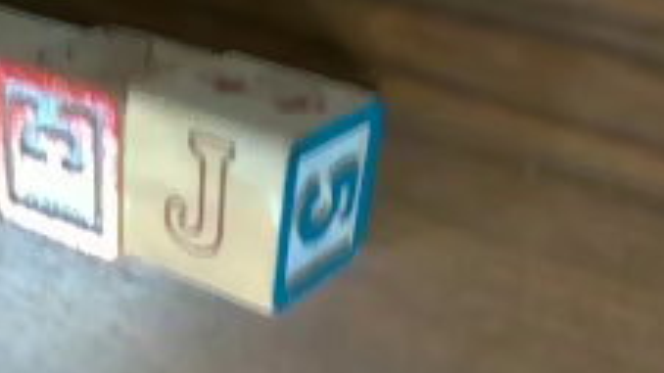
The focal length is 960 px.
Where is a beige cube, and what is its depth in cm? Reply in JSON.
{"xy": [251, 165], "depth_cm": 14.0}
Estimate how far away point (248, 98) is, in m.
0.148
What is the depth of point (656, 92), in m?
0.135
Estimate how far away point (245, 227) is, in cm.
14.5
